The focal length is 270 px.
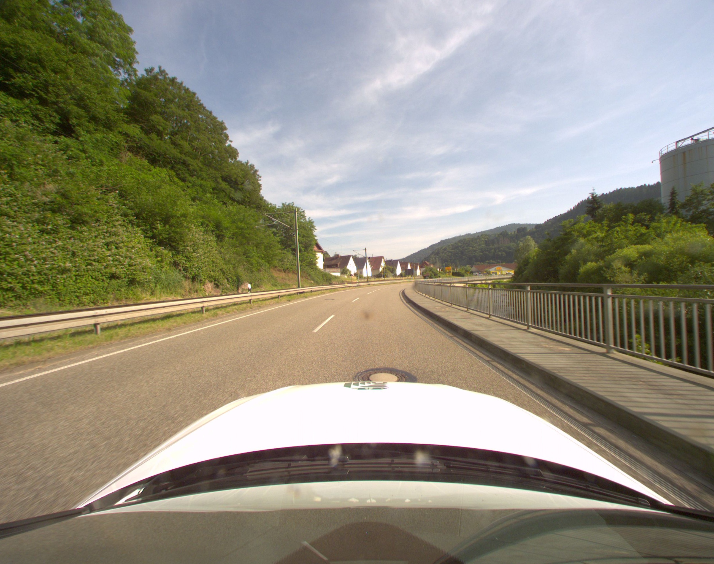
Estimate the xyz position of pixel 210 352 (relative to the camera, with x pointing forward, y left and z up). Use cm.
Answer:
(565, 320, -152)

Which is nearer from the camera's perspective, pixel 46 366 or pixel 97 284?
pixel 46 366

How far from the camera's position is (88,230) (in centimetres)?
1422

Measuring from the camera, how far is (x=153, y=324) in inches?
307

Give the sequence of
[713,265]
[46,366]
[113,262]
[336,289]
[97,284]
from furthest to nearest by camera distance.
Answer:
1. [336,289]
2. [713,265]
3. [113,262]
4. [97,284]
5. [46,366]

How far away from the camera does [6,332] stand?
476 centimetres

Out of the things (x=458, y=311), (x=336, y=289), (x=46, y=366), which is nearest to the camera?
(x=46, y=366)

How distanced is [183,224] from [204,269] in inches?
155

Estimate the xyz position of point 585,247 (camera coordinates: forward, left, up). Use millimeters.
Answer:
(31360, -26238, 3801)

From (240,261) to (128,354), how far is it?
24.5m

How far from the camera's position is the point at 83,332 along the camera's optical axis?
6575 millimetres

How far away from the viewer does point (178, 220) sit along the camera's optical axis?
2016 centimetres

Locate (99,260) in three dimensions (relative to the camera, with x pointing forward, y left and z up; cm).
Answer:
(1445, 1421, 104)

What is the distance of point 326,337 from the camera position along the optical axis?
730 centimetres

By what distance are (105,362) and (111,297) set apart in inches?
517

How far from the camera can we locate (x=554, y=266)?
1474 inches

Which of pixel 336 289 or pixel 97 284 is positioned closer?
pixel 97 284

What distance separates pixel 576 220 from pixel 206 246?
4555 centimetres

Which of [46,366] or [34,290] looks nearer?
[46,366]

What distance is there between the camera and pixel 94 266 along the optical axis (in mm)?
13864

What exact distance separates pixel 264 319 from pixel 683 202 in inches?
1851

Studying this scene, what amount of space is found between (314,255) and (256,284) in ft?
94.7

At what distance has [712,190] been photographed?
30.1 meters
